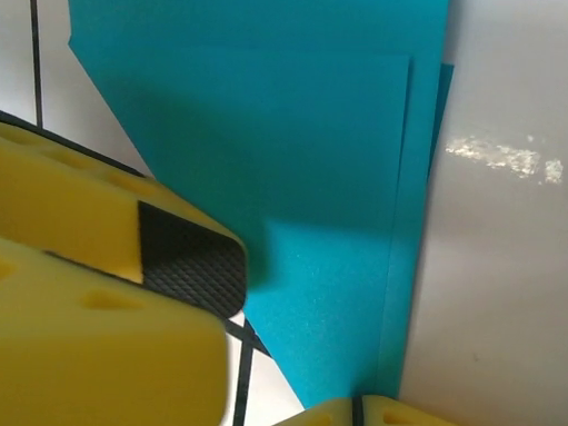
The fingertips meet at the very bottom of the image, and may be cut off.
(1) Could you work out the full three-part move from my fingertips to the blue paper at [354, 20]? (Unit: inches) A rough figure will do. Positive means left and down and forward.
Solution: 0, -3, 1
